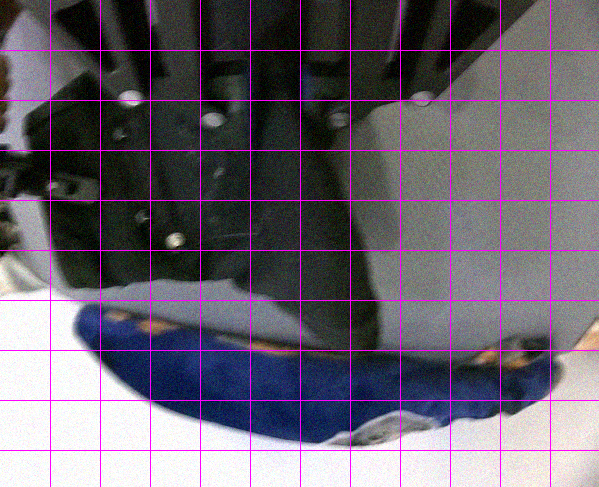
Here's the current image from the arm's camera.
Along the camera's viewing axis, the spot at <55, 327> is 45.0 centimeters out.
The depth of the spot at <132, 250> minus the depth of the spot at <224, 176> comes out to 2.2 centimeters.
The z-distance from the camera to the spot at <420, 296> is 24.5 centimeters.
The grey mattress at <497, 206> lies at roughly 18.1 centimeters from the camera.
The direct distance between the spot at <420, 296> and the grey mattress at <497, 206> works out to 11.5 centimeters.
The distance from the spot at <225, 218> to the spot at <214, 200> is 1.3 centimeters.
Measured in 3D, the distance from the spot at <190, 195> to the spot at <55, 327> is 66.1 centimeters.
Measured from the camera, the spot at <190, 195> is 16.2 centimeters away.
